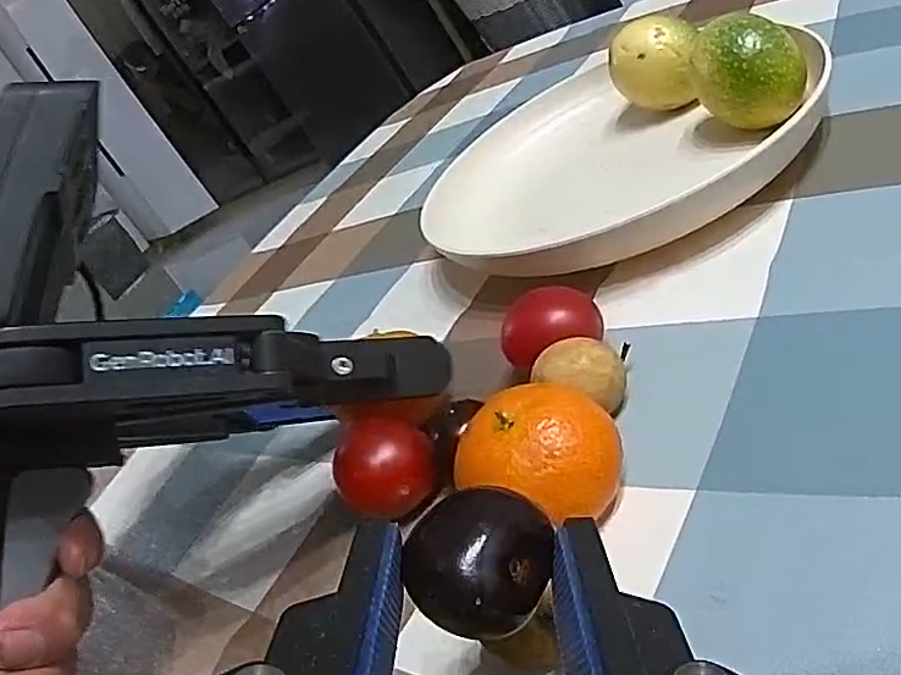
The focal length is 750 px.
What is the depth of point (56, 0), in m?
2.592
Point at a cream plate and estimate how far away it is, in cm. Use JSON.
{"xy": [584, 177], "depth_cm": 34.6}
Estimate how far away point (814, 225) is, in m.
0.232
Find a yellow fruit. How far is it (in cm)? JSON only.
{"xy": [584, 365], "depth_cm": 20.5}
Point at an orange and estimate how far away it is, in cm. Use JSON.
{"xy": [543, 442], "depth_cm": 17.5}
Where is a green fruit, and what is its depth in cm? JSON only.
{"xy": [746, 62], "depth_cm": 26.6}
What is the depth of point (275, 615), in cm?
22.4
